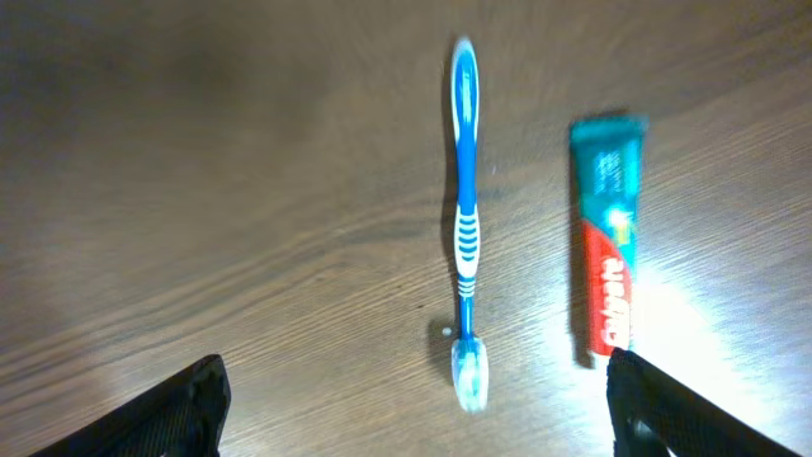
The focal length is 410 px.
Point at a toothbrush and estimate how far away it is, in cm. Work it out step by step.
Pixel: (470, 357)
Edges: (468, 39), (470, 411)
Apparent size = sqrt((470 - 468)^2 + (411 - 39)^2) = 372 px
Real size ≈ 20.1 cm
Depth = focal length * real size / apparent size = 410 * 20.1 / 372 = 22.2 cm
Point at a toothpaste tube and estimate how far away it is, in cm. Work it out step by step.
Pixel: (604, 137)
Edges: (608, 117), (608, 354)
Apparent size = 354 - 117 = 237 px
Real size ≈ 12.7 cm
Depth = focal length * real size / apparent size = 410 * 12.7 / 237 = 22.0 cm
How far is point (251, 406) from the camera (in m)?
0.247
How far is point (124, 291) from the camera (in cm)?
23.4
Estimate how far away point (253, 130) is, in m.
0.220
